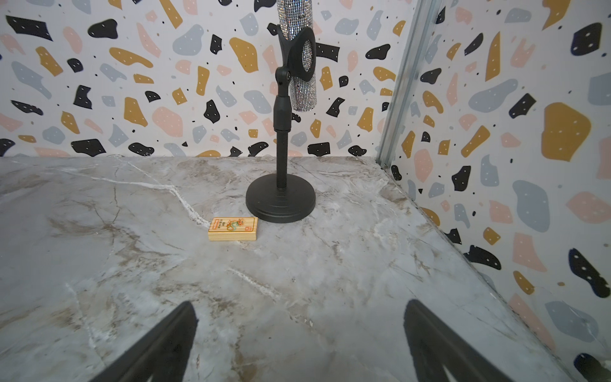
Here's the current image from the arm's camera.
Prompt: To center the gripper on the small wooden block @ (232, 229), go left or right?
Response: left

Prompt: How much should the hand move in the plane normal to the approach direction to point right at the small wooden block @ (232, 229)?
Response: 8.4 centimetres to the left / 7.8 centimetres down

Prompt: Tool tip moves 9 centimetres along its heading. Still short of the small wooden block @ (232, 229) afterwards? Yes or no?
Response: yes

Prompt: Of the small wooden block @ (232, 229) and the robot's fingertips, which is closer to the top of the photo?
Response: the small wooden block @ (232, 229)

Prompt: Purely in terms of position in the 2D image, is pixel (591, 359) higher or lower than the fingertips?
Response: lower

